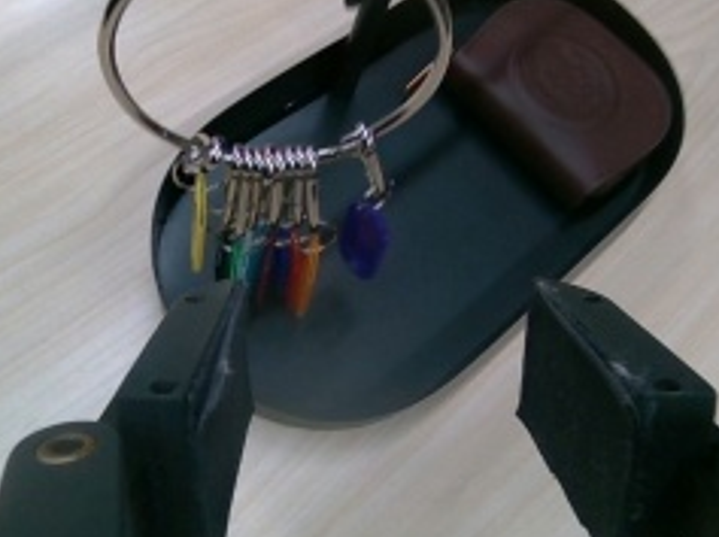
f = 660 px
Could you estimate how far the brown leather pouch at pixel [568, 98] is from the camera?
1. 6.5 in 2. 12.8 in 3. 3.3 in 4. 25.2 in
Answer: 2.
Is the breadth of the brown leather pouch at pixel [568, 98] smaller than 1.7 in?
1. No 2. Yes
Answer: 1.
